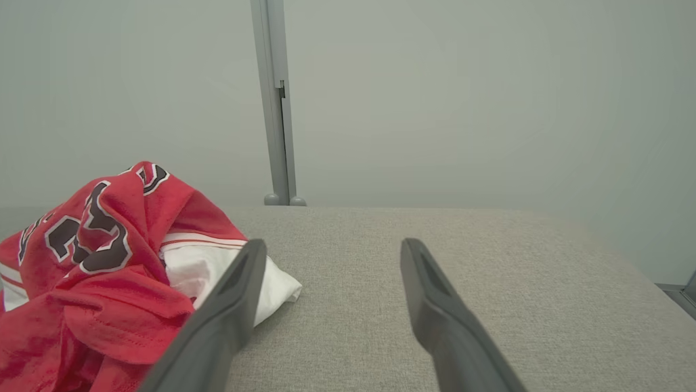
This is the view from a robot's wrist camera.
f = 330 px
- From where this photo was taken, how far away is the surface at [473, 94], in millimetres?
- approx. 686 mm
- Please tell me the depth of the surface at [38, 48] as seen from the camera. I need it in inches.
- approx. 26.6 in
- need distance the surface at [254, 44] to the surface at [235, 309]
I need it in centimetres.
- approx. 70.4 cm
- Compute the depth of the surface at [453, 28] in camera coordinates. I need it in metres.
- approx. 0.638 m
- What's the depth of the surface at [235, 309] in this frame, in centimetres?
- approx. 7.7 cm
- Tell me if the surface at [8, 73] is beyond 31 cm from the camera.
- yes
